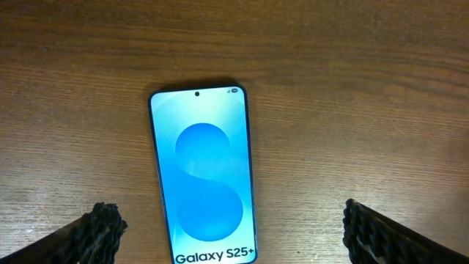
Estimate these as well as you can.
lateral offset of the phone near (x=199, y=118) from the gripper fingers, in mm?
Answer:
left 27
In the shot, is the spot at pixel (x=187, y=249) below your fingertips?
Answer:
yes
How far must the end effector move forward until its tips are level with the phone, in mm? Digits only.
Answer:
100
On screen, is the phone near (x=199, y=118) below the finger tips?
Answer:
no
